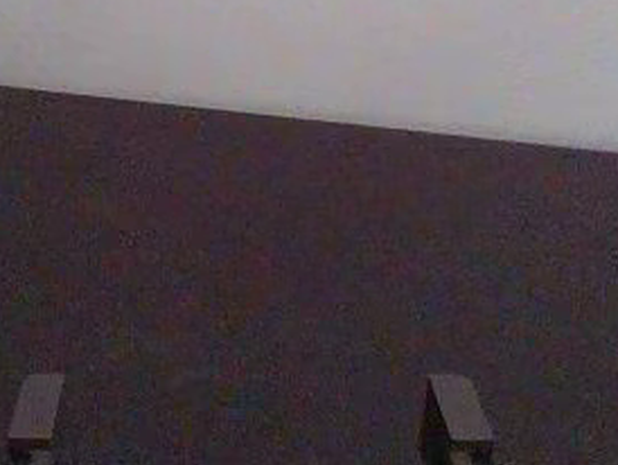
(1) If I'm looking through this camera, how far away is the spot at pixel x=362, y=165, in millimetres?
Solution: ~389 millimetres.
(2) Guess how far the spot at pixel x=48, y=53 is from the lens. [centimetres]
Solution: ~40.7 centimetres.
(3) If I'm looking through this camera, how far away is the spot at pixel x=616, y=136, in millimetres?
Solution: ~419 millimetres.
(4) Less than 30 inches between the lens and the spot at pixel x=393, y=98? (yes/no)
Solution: Yes.
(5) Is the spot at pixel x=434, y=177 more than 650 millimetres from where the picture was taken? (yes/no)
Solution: No.
